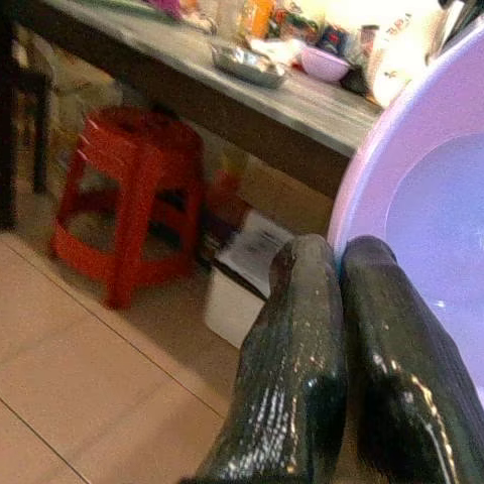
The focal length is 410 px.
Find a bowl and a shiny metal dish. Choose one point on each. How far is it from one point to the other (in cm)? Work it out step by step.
Bowl: at (320, 65), depth: about 105.4 cm
Shiny metal dish: at (246, 65), depth: about 68.3 cm
Difference across the image: about 21.5 cm
Depth difference = 105.4 - 68.3 = 37.1 cm
Distance = sqrt(difference across the image^2 + depth difference^2) = sqrt(21.5^2 + 37.1^2) = 42.9 cm
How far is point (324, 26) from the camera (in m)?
1.18
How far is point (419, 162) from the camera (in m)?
0.12
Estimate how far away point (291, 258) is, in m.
0.08
